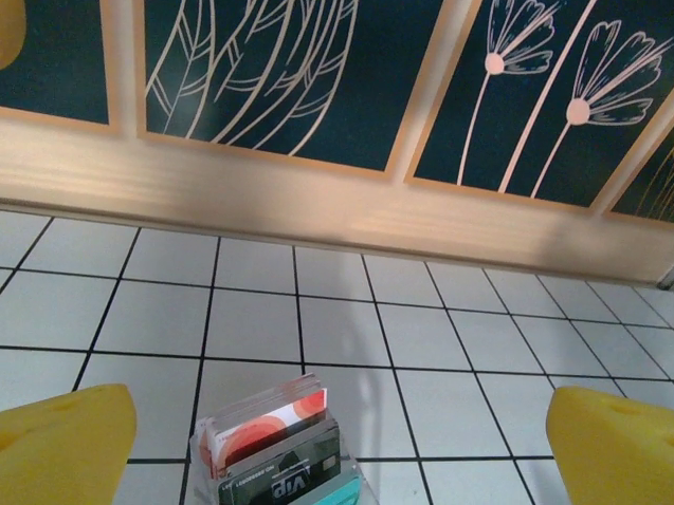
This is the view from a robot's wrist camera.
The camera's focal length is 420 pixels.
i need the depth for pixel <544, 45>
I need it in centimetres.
That's 50.2 centimetres.
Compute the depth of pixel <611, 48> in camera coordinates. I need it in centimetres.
Somewhere near 51.5 centimetres.
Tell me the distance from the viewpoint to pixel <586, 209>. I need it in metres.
Maybe 0.664 metres.
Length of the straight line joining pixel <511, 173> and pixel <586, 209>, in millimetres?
It comes to 163 millimetres.
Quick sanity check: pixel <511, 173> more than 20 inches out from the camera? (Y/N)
Y
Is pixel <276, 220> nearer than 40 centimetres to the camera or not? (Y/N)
N
